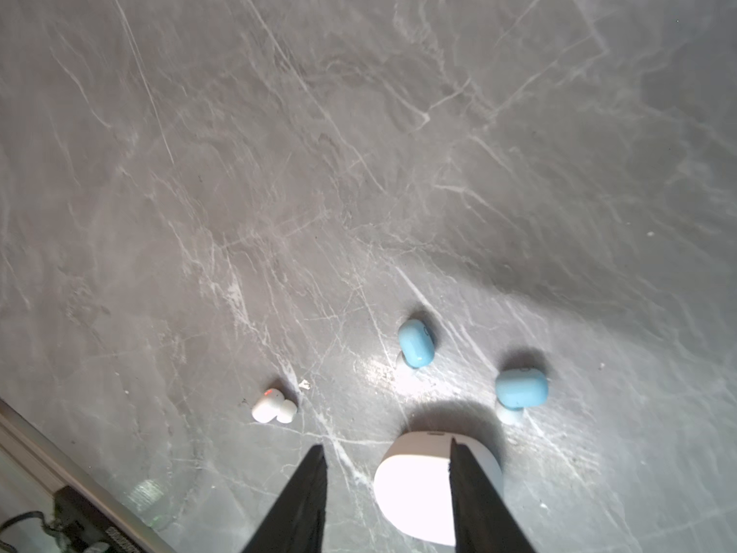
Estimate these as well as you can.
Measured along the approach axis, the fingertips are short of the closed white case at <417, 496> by 29 millimetres.
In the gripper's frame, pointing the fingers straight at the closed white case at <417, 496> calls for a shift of 12 millimetres right and 62 millimetres down.
